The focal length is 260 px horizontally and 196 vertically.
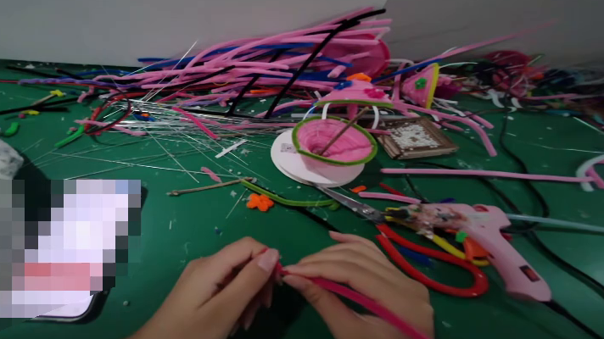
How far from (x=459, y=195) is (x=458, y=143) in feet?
0.458

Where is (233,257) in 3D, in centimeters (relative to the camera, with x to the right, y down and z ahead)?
(-4.9, 8.2, 18.8)

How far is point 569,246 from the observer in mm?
377

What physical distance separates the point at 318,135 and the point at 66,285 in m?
0.334

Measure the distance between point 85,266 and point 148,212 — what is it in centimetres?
8.0

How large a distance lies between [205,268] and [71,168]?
0.238 metres

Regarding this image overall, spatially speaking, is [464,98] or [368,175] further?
[464,98]

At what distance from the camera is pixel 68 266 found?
0.656 ft

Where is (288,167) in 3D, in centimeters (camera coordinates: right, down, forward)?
(-2.0, -0.3, 33.7)

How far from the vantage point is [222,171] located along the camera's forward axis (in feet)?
1.033

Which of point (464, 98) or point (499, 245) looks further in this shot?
point (464, 98)

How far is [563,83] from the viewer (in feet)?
2.246

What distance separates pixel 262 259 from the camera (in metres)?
0.193

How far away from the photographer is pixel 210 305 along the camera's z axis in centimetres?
16.1

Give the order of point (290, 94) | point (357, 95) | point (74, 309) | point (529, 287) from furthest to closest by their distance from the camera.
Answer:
point (290, 94), point (357, 95), point (529, 287), point (74, 309)

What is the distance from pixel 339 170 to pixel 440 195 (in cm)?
13.0

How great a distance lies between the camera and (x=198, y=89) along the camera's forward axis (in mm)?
386

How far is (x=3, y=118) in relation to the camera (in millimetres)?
274

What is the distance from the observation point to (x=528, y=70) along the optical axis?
2.054ft

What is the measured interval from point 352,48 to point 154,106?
0.349 m

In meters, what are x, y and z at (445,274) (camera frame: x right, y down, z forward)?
(0.129, 0.130, 0.303)

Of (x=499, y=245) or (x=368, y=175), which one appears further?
(x=368, y=175)

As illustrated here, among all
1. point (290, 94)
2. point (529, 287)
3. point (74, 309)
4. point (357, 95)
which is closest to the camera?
point (74, 309)
